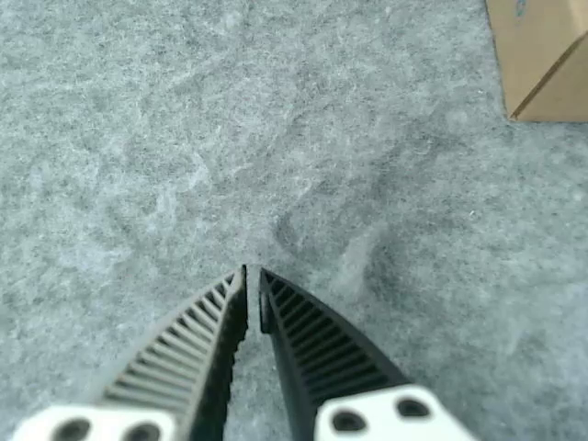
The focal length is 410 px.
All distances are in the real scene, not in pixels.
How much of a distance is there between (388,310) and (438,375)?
0.026 m

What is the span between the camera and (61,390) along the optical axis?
144 millimetres

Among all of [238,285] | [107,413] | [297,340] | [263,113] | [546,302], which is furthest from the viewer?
[263,113]

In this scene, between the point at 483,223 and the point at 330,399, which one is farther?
the point at 483,223

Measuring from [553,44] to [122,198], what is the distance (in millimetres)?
165

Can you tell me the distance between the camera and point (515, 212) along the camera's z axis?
16.0cm

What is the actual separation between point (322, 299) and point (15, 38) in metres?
0.188

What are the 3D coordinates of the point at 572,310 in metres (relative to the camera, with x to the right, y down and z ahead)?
(0.099, 0.030, 0.146)

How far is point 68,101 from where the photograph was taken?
7.18 inches

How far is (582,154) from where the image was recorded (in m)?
0.167

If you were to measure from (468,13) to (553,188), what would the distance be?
0.091 metres

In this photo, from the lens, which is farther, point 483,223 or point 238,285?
point 483,223

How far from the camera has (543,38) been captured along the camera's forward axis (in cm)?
14.5

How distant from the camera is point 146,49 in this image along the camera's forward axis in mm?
191

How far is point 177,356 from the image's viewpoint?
91 millimetres

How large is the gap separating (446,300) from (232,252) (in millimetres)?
80

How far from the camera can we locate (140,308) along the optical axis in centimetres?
15.1

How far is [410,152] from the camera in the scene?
170 mm

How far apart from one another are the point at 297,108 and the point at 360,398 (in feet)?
0.432

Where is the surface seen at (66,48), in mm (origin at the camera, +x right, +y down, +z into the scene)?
(-104, -82, 192)

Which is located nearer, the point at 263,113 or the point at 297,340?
the point at 297,340

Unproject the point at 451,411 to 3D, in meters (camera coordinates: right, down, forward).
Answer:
(0.052, 0.061, 0.136)

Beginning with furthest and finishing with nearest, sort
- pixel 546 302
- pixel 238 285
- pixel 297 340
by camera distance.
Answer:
pixel 546 302
pixel 238 285
pixel 297 340
